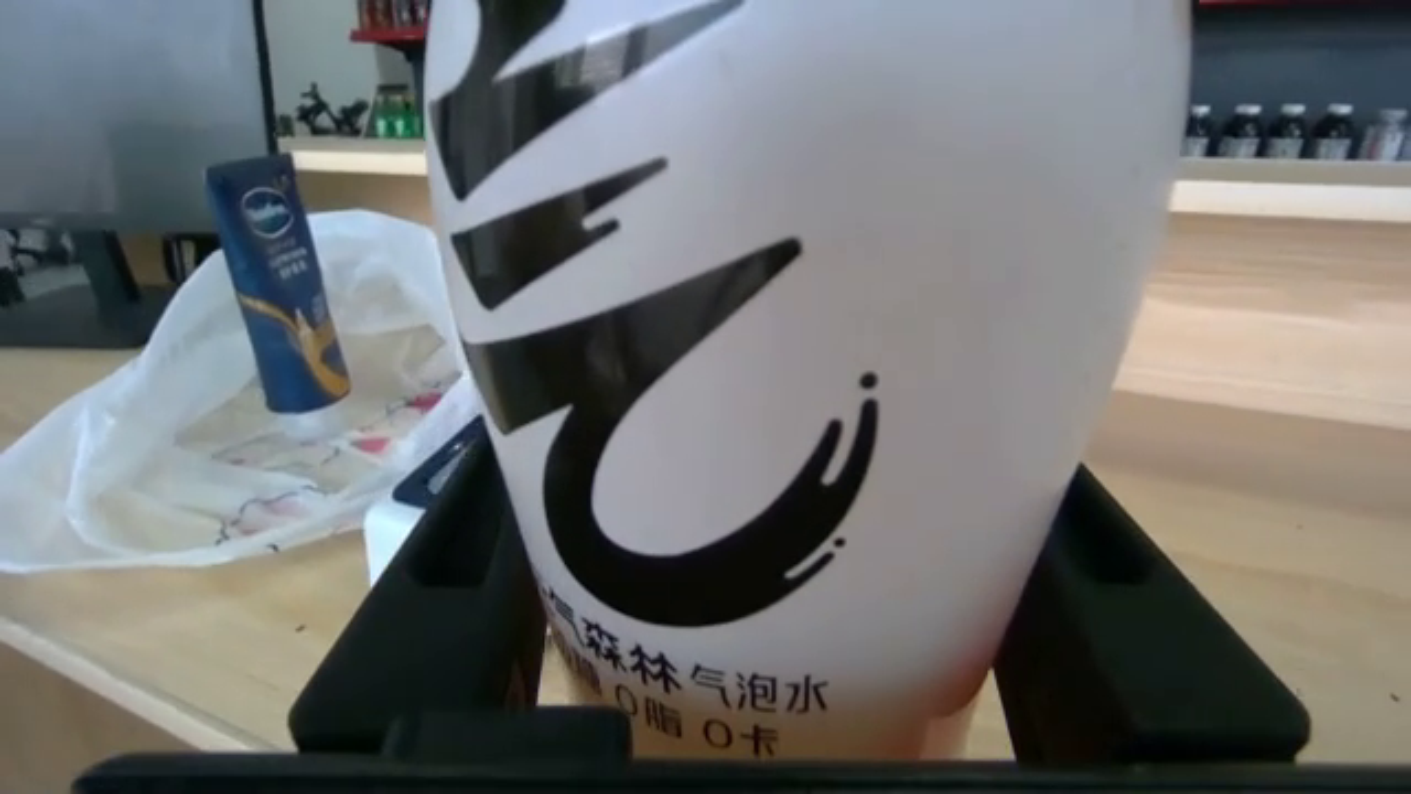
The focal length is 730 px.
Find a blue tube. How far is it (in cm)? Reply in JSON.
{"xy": [252, 190], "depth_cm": 47.1}
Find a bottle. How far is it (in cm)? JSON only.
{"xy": [1242, 133], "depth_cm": 152.8}
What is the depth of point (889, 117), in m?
0.05
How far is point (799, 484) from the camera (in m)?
0.06
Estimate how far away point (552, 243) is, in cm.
5.8
